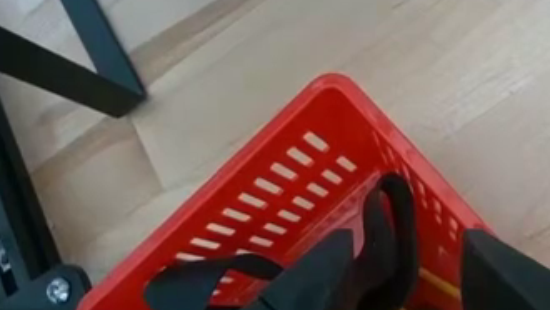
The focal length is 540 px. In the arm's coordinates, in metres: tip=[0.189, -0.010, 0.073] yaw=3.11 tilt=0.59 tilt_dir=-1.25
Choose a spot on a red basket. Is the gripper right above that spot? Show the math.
Red basket: at (249, 215)
Where the gripper would land: (438, 260)
Error right in the picture ≈ -0.061 m
Error up in the picture ≈ 0.015 m
Picture right, in the arm's axes = (cos(yaw), sin(yaw)) = (cos(3.11), sin(3.11)) = (-1.000, 0.032)
Picture up, in the arm's axes = (-sin(yaw), cos(yaw)) = (-0.032, -1.000)
Move = error right × picture right + error up × picture up = -0.061 × (-1.000, 0.032) + 0.015 × (-0.032, -1.000) = (0.061, -0.017) m
New position = tip + move = (0.189, -0.010) + (0.061, -0.017) = (0.250, -0.027) m
Length of the move = √(0.061² + (-0.017)²) = 0.063 m
Lined up (within 0.02 m)? 0.063 ≥ 0.02, so no
